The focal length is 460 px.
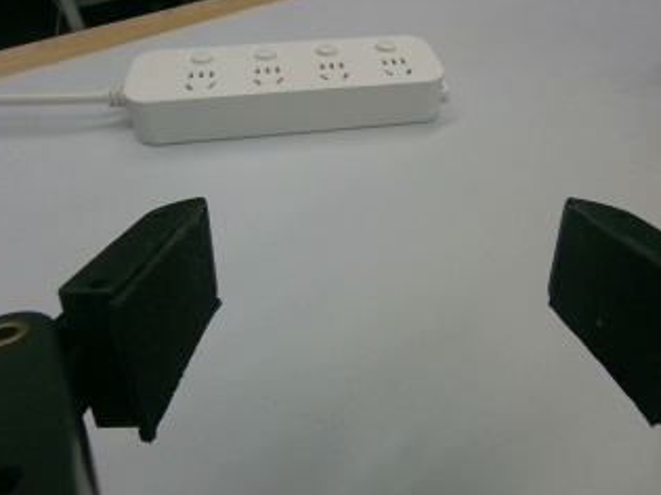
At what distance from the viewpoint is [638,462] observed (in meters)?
0.163

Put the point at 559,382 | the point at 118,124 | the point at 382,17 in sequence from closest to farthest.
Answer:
the point at 559,382
the point at 118,124
the point at 382,17

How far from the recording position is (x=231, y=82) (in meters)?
0.290

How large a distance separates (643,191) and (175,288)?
0.282m

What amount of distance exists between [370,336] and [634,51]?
37.4 centimetres

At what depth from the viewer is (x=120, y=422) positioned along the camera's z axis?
78mm

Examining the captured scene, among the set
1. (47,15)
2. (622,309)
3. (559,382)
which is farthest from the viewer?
(47,15)

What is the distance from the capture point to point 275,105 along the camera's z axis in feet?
0.946

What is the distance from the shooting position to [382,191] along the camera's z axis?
266 mm

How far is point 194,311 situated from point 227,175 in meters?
0.196

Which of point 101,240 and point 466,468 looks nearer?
point 466,468

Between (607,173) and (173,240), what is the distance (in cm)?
27.9

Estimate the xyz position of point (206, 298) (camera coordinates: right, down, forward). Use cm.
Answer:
(-2.7, 1.1, 10.0)

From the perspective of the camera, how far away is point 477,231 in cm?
24.3

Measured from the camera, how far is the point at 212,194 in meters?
0.268

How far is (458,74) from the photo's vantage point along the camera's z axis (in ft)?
1.174

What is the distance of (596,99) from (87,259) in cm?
35.9

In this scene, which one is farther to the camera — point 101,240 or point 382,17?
point 382,17

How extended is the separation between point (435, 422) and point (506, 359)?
4.4 cm

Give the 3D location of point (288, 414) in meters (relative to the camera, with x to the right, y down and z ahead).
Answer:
(-0.016, 0.066, 0.180)

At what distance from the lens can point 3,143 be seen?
0.998 ft

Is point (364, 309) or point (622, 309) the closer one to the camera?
point (622, 309)

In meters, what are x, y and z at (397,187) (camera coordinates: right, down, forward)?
(0.040, -0.035, 0.269)
